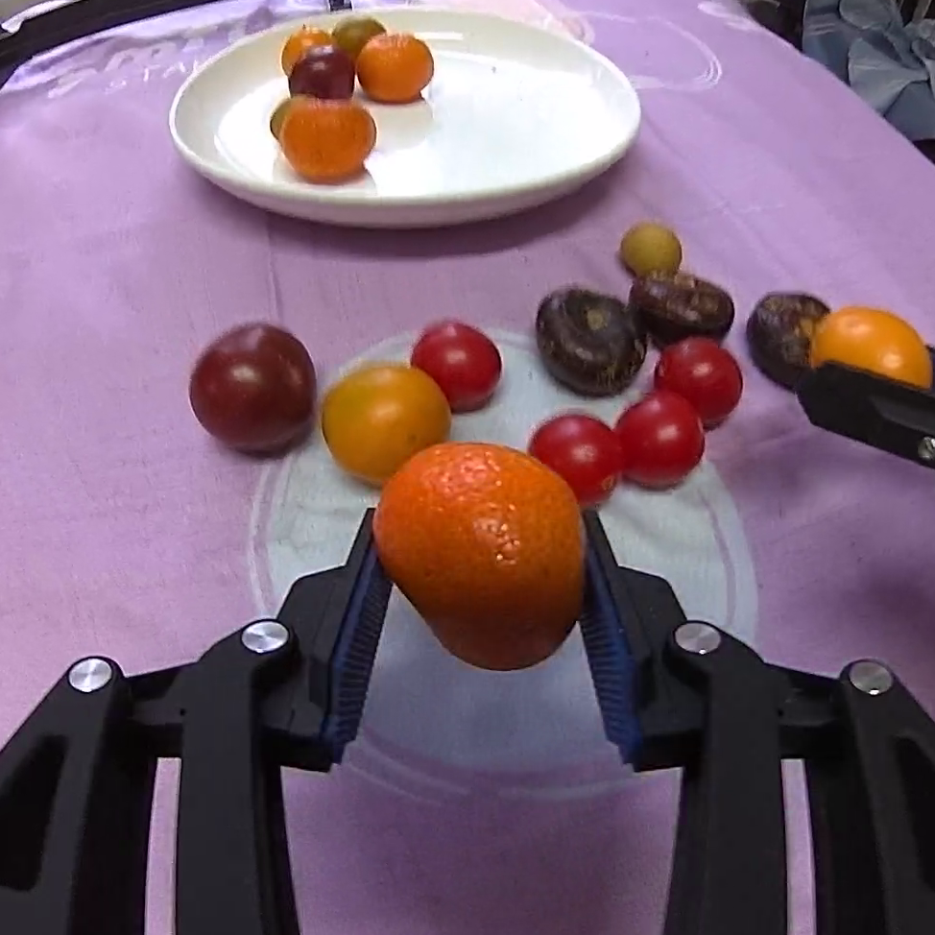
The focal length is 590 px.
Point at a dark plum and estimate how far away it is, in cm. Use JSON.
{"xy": [253, 386], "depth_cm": 16.6}
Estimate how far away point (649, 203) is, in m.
0.29
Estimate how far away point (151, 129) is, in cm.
30.0
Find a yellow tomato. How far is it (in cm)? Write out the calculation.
Pixel: (385, 419)
Edges: (330, 453), (433, 380)
Size in pixels = sqrt((433 - 330)**2 + (453 - 380)**2) = 126 px
Real size ~ 3.7 cm
Distance = focal length * real size / size in pixels = 590 * 3.7 / 126 = 17.3 cm
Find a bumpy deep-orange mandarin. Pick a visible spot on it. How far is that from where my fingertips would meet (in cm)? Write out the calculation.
Where the fingertips would meet: at (477, 535), depth ~ 13.1 cm
Bumpy deep-orange mandarin: at (484, 552), depth ~ 8.8 cm
Forward = object depth - fingertip depth = 8.8 - 13.1 = -4.3 cm
Right of the fingertips ~ 0.1 cm
Down from the fingertips ~ -0.9 cm
Total distance = sqrt(forward**2 + right**2 + down**2) = sqrt((-4.3)**2 + 0.1**2 + (-0.9)**2) = 4.4 cm
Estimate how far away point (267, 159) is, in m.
0.28
